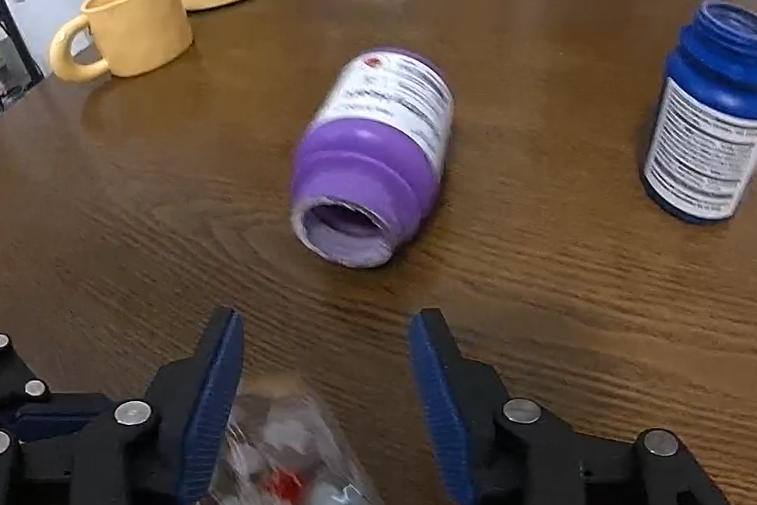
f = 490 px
Operator: To bring the purple bottle at x=371, y=154 to the blue bottle at x=719, y=100, is the motion to the right or to the left in the image?
Robot: right
Operator: Estimate the width of the purple bottle at x=371, y=154: is it below 6in? Answer yes or no.
Robot: Yes.
Operator: The yellow mug doesn't move. Which way, right or left, does the purple bottle at x=371, y=154 need to travel in the image to reach it?
Robot: left
Operator: Starting from the yellow mug, which way in the image do you go to reach the purple bottle at x=371, y=154: up or down?
Robot: down
